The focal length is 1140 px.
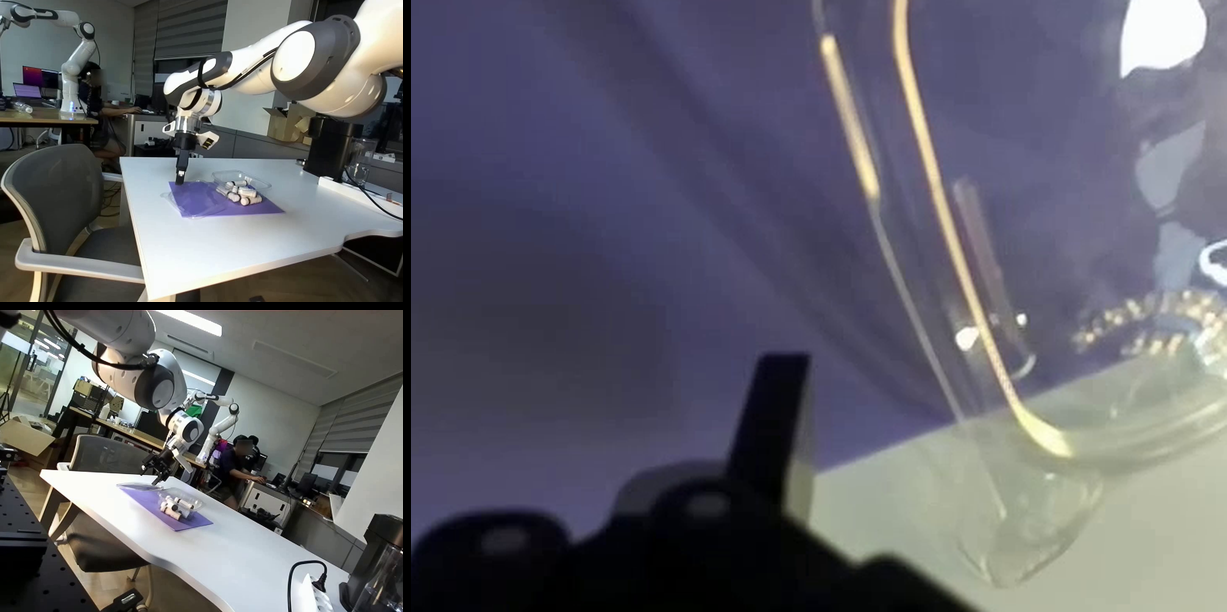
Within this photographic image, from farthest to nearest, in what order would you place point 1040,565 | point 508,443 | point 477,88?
point 1040,565, point 508,443, point 477,88

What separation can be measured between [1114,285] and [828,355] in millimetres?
53

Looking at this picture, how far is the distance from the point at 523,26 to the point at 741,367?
60 mm

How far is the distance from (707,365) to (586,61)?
49 mm

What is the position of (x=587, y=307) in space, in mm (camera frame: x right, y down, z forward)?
(-32, 0, 166)

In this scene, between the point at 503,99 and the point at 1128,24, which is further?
the point at 1128,24

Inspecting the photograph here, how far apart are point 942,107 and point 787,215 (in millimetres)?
28

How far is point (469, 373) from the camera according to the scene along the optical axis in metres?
0.164

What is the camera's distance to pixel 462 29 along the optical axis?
145mm

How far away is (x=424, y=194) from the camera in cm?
15.2

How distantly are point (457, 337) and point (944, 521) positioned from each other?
9.0 centimetres

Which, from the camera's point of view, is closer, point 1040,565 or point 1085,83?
point 1085,83

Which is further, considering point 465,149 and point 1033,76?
point 1033,76

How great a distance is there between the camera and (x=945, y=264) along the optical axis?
7.18 inches

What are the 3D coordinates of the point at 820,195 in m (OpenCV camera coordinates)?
(0.000, -0.016, 0.170)

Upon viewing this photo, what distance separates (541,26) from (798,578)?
83 millimetres

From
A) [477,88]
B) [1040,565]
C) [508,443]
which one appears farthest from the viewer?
[1040,565]

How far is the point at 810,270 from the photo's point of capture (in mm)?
175

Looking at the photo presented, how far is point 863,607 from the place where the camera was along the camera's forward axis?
93 mm

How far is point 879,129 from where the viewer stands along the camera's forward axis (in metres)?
0.169

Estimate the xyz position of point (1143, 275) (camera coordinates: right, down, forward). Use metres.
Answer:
(0.057, -0.005, 0.197)

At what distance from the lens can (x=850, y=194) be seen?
0.172 m

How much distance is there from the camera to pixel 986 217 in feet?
0.595
